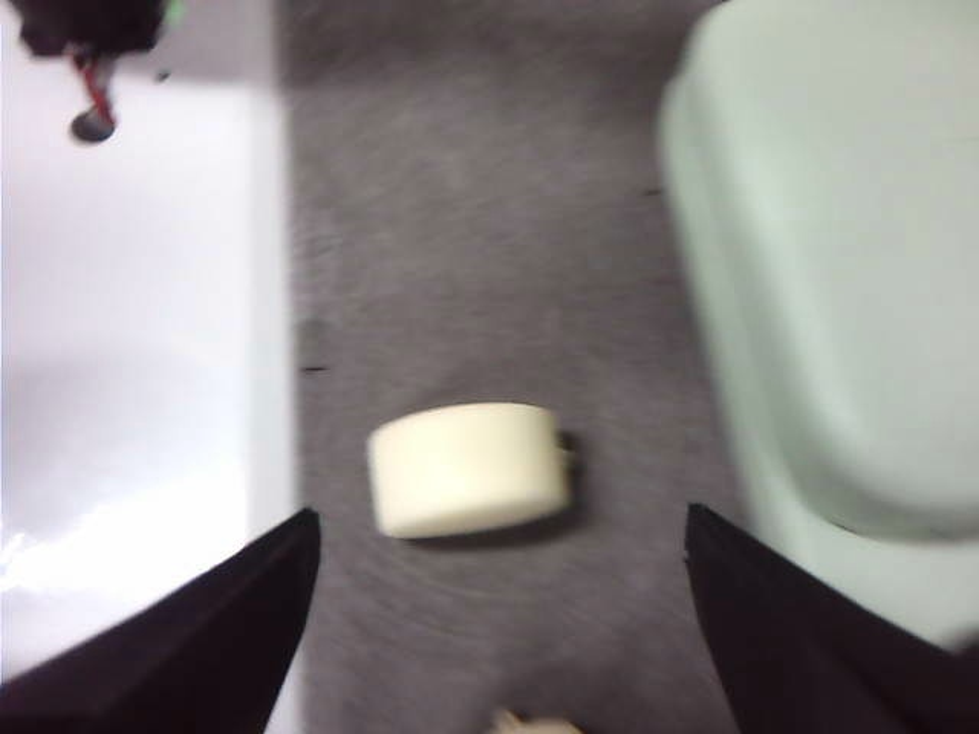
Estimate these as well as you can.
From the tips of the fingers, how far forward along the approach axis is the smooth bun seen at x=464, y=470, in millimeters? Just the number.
78

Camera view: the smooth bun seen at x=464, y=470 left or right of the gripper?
left

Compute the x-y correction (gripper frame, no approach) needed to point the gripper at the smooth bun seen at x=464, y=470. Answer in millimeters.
12 to the left, 32 down

